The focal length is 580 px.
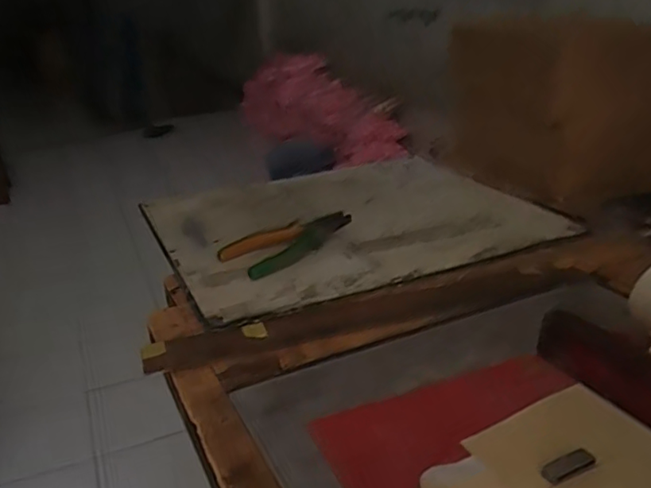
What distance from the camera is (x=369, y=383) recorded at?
456mm

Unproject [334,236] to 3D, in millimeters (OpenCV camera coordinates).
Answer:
(10, -9, 689)

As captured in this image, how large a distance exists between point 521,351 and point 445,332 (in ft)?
0.22

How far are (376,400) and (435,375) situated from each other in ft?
0.19

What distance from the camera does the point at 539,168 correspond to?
846 mm

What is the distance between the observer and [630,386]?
1.193 feet

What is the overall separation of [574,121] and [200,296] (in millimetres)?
566

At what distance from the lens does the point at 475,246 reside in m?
0.68

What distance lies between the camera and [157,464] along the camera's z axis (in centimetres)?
159.4

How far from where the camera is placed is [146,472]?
5.205 feet

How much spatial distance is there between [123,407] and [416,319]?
4.757 feet

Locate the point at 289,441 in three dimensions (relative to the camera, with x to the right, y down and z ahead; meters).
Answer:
(-0.025, 0.139, 0.405)

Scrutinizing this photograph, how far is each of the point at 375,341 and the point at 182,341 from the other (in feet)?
0.57

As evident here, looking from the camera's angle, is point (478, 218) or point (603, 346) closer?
point (603, 346)

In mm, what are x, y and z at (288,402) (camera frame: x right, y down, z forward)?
(-28, 120, 439)

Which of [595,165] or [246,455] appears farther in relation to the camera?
[595,165]

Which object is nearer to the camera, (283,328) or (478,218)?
(283,328)

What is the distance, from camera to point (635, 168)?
36.29 inches

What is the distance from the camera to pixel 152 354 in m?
0.51

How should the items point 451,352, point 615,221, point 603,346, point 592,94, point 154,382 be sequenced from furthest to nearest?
point 154,382 → point 592,94 → point 615,221 → point 451,352 → point 603,346

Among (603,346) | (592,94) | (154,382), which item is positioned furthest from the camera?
(154,382)

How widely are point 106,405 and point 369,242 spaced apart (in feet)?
4.61

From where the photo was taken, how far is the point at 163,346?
509 mm
